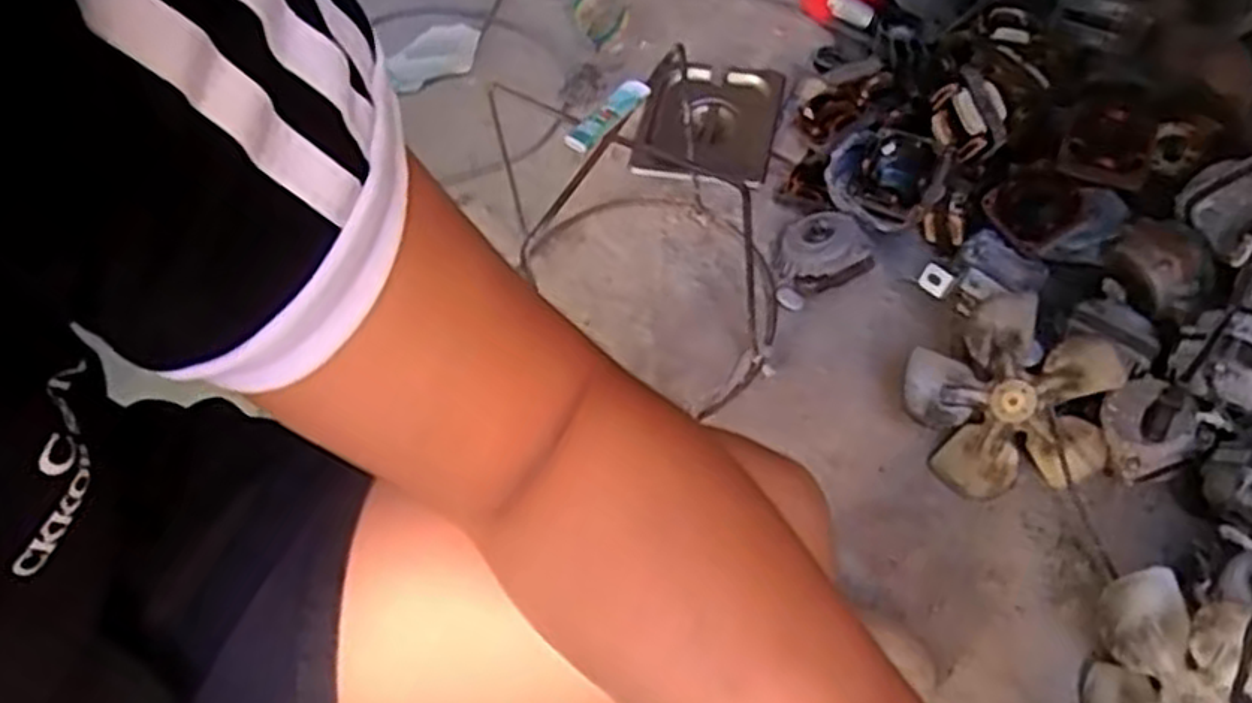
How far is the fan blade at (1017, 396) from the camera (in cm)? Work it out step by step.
Edge pixels: (902, 380), (1127, 379)
Physical span: about 19.9 cm
Span in the image = sqrt((1127 - 902)^2 + (380 - 379)^2) = 225 px
Focal length: about 950 px
Distance = focal length * physical span / span in the image = 950 * 19.9 / 225 = 84.0 cm
